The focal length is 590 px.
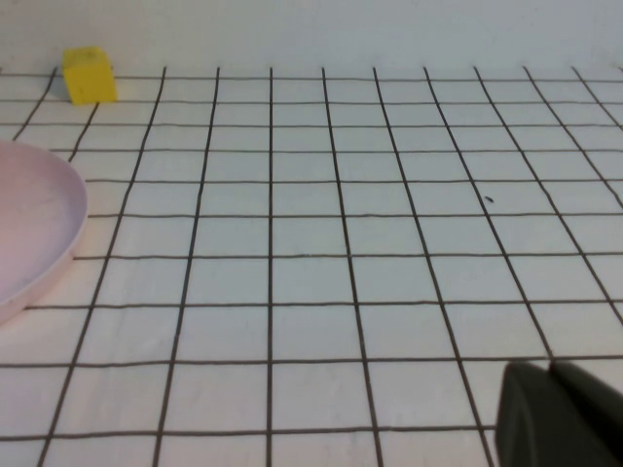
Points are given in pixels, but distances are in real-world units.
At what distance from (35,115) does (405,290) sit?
36.4 cm

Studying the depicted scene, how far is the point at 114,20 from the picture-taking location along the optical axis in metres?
0.549

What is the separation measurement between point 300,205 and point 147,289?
0.131 metres

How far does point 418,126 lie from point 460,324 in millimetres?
229

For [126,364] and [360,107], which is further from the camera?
[360,107]

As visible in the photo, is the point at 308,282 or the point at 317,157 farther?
the point at 317,157

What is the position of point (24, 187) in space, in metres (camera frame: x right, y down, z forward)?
(-0.204, -0.039, 0.434)

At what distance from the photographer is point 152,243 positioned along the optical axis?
403 millimetres

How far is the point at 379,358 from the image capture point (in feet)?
1.119

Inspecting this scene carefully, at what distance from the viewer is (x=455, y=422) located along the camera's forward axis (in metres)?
0.316

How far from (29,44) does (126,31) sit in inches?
3.64

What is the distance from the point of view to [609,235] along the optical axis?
17.01 inches

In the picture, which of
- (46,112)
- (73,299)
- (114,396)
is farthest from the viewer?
(46,112)

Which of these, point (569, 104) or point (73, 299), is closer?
point (73, 299)

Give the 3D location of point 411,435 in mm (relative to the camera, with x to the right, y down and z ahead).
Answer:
(56, 102, 310)

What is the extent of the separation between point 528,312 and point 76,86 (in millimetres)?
414

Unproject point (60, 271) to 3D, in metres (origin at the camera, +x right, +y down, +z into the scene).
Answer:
(-0.153, 0.020, 0.373)

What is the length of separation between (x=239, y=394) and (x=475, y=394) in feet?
0.428

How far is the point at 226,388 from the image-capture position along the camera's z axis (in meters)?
0.322

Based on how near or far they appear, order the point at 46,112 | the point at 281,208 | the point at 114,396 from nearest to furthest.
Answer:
the point at 114,396, the point at 281,208, the point at 46,112

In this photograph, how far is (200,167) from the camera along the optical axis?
0.473m

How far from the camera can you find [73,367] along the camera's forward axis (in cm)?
33.0

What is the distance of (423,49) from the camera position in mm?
597
